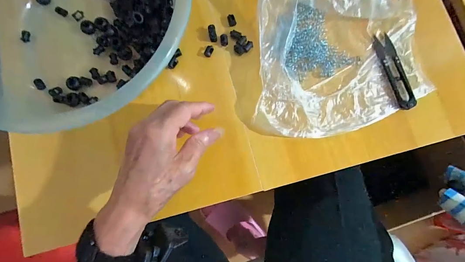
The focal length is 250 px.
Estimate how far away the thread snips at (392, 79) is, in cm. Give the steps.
Edges: (375, 35), (407, 109)
Real span ~ 10.1 cm
Span in the image = sqrt((407 - 375)**2 + (109 - 35)**2) = 81 px
Distance = focal length * real span / span in the image = 250 * 10.1 / 81 = 31.2 cm
